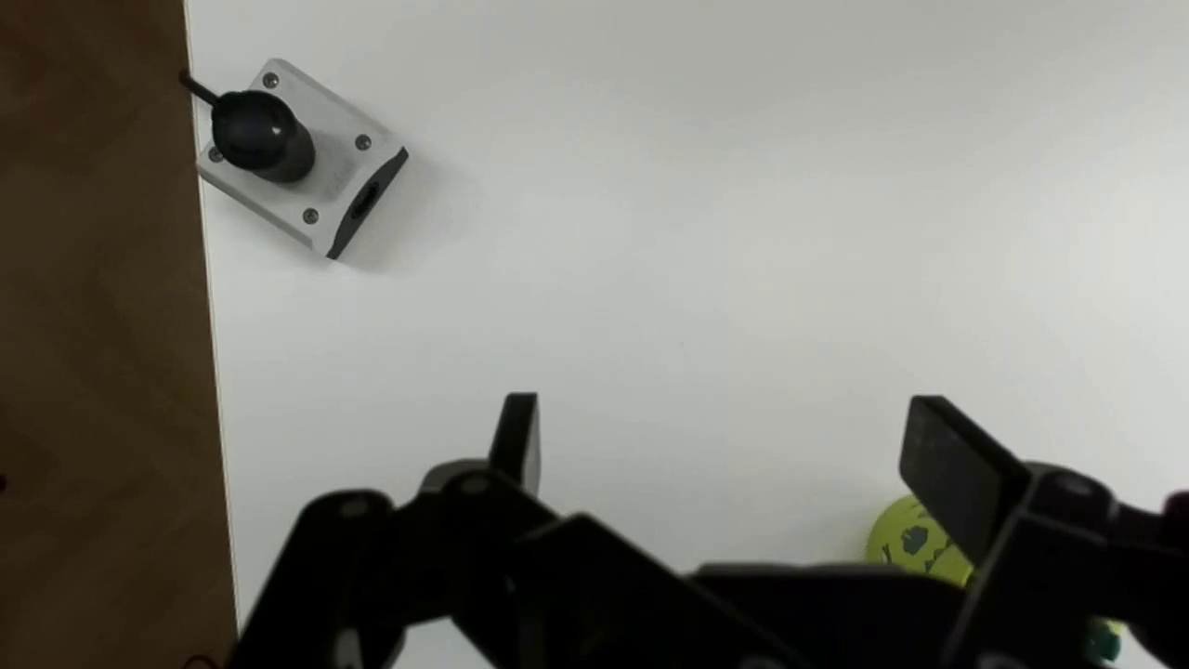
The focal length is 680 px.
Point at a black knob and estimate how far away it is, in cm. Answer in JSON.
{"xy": [262, 136], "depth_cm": 31.2}
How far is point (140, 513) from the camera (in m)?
1.111
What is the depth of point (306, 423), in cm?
41.4
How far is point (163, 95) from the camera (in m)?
1.116
